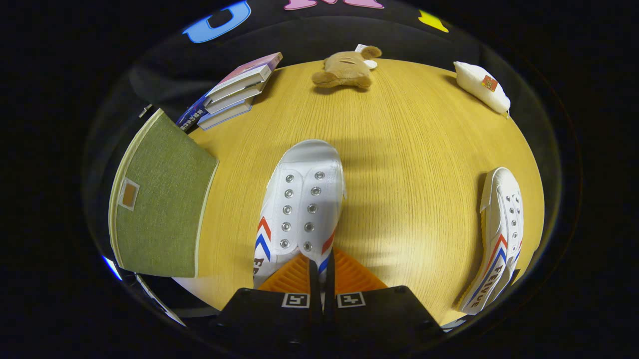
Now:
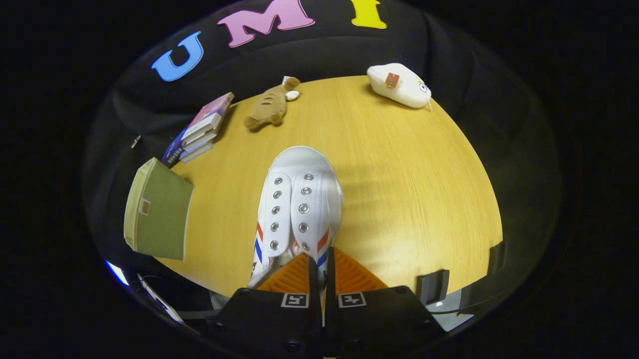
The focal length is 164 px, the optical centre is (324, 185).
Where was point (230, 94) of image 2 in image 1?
[279, 54]
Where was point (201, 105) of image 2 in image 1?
[234, 67]
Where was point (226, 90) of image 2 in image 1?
[274, 51]
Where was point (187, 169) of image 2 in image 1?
[209, 137]
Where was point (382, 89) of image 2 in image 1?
[474, 86]
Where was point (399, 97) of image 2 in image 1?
[489, 99]
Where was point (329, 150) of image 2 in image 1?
[449, 136]
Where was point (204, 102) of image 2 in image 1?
[239, 63]
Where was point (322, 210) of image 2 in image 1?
moved
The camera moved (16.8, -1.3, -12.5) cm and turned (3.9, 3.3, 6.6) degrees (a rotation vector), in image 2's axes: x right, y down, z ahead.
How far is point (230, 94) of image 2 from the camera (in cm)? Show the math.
In image 1: (279, 54)
Lens distortion: too large to triangulate
Estimated depth: about 48.3 cm
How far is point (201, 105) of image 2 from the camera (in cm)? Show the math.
In image 1: (234, 67)
Lens distortion: too large to triangulate
Estimated depth: about 59.5 cm
